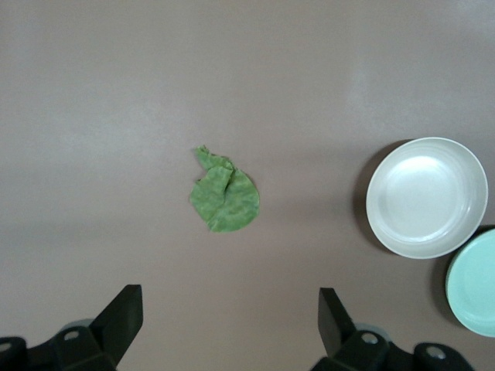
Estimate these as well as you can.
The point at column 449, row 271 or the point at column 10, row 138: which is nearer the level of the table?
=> the point at column 10, row 138
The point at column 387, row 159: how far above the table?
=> 2.0 cm
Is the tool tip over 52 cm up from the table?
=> no
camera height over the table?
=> 48.4 cm
